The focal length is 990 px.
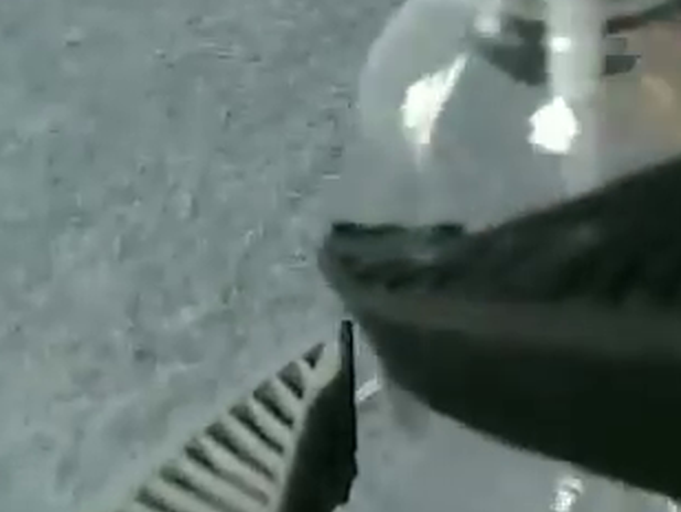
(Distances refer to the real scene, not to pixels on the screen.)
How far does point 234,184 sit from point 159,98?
0.050 meters

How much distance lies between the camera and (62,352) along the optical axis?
0.281 m

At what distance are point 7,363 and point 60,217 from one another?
0.162ft

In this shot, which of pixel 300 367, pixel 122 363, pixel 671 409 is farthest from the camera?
pixel 122 363

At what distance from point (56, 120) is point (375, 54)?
106 mm

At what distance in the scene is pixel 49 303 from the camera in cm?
29.2

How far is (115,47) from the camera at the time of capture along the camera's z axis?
355mm

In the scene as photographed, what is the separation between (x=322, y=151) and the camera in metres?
0.310

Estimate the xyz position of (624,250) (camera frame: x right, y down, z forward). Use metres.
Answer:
(0.018, 0.000, 0.061)

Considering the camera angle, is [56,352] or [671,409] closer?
[671,409]

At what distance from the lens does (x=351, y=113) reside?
0.317 m

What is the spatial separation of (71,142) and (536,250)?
0.929 ft

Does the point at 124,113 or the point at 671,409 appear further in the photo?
the point at 124,113

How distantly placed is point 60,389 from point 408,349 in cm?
21.7

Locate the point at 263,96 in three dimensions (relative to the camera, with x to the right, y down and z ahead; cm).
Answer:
(-2.5, -5.2, 32.8)

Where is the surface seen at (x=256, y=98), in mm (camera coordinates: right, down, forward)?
(-27, -52, 328)

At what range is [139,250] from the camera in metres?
0.298

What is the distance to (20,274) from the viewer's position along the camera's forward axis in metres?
0.300

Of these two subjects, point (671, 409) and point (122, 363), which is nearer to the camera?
point (671, 409)

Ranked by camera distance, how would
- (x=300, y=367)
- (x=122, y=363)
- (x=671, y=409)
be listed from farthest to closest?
(x=122, y=363), (x=300, y=367), (x=671, y=409)

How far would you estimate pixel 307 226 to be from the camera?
29.3 cm

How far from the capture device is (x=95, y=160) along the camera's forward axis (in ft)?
1.060

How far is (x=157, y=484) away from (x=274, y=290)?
0.604ft
